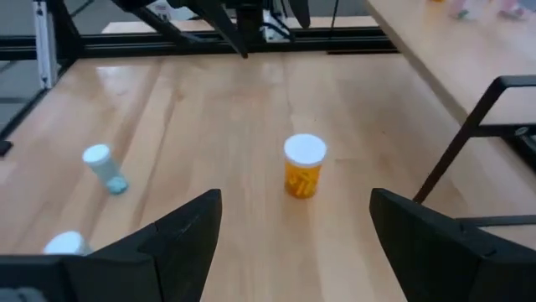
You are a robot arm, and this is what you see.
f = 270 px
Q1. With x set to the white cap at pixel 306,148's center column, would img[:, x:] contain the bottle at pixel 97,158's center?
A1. No.

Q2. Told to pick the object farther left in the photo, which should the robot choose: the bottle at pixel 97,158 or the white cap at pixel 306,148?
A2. The bottle.

